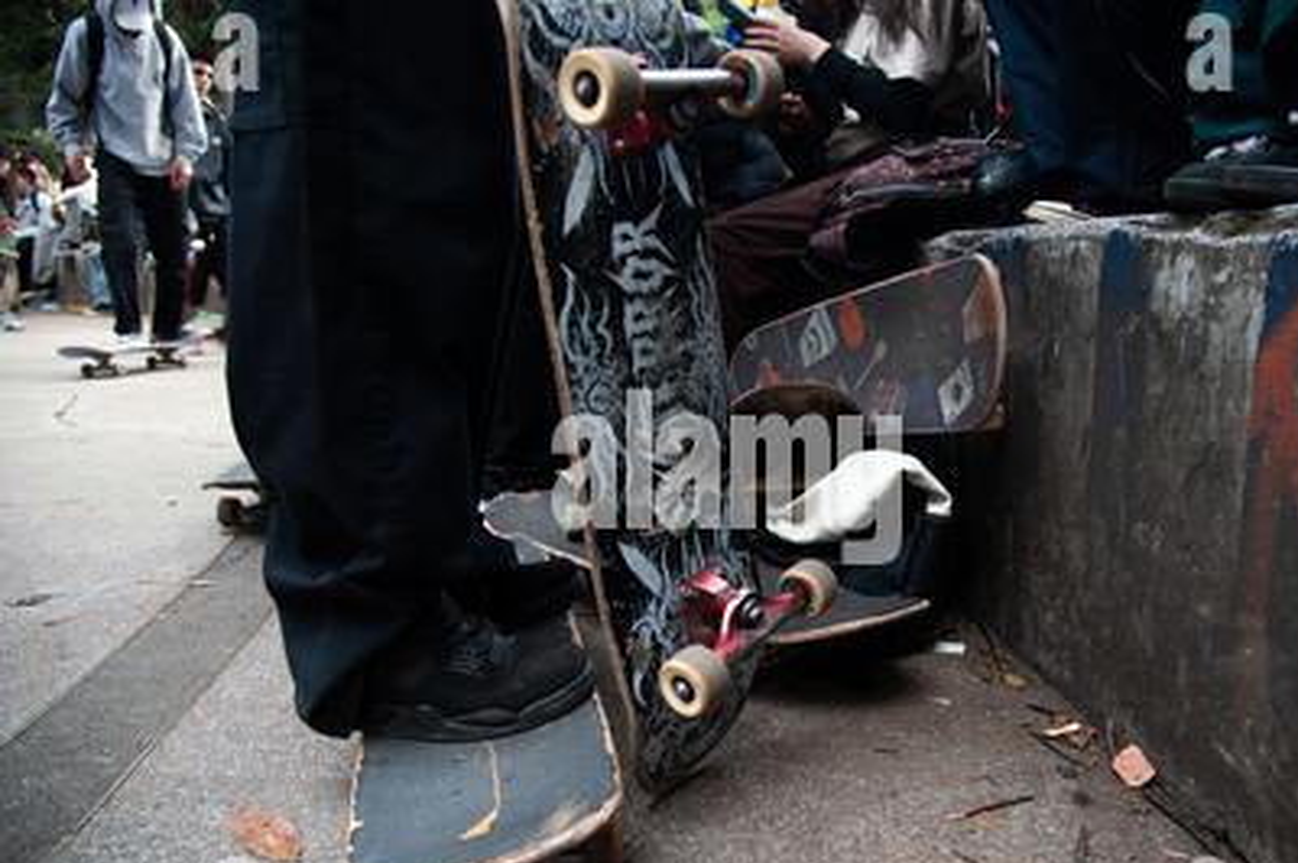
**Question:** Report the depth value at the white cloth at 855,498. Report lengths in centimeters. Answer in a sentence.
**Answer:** The estimated depth of the white cloth at 855,498 from the camera is 169.1 cm.

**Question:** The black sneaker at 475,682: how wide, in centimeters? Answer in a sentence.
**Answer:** The breadth of the black sneaker at 475,682 is about 10.5 cm.

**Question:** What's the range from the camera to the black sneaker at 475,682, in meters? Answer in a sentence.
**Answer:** The estimated depth of the black sneaker at 475,682 from the camera is 1.351 m.

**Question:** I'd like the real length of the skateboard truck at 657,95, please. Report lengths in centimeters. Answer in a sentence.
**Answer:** The longest measurement of the skateboard truck at 657,95 is around 20.0 cm.

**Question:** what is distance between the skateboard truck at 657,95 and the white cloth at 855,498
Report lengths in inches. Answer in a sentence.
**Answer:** The estimated distance from the white cloth at 855,498 to the skateboard truck at 657,95 is 21.0 in.

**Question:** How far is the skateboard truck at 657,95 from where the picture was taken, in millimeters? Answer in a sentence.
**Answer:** Relative to the camera, the skateboard truck at 657,95 sits at a depth of 1367 mm.

